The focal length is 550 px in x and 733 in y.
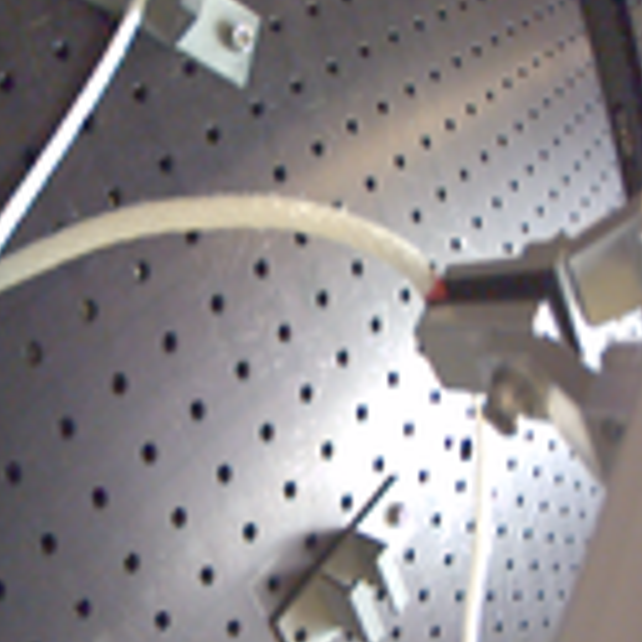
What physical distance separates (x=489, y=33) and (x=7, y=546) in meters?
0.35

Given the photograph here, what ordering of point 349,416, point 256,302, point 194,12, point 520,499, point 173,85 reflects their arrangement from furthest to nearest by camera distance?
1. point 520,499
2. point 349,416
3. point 256,302
4. point 173,85
5. point 194,12

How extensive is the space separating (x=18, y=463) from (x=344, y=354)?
0.519 ft

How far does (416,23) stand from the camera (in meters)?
0.31

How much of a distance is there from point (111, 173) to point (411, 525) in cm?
20.7

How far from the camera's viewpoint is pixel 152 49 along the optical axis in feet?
0.69

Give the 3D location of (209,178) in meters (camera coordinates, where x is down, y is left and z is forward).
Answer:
(-0.046, 0.047, 0.226)

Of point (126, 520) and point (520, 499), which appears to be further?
point (520, 499)

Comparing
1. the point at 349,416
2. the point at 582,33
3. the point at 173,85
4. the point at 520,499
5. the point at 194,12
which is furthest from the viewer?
the point at 582,33

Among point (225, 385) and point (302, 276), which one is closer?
point (225, 385)

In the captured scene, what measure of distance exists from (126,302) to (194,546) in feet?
0.27

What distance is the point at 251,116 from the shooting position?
9.35 inches

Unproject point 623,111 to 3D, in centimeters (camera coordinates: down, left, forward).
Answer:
(-23.8, -45.5, 71.1)

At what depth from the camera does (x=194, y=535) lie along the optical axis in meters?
0.22

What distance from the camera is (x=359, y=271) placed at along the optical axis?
0.921 ft

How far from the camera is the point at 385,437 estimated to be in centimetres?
28.5

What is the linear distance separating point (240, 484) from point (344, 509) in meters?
0.06

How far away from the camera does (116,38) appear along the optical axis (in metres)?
0.19

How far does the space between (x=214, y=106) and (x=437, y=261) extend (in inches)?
5.73

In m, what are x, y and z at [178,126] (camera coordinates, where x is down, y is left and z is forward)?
(-0.061, 0.059, 0.217)

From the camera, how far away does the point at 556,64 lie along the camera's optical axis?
39.3 cm

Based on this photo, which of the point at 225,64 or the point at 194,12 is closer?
the point at 194,12

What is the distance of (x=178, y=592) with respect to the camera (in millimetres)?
217
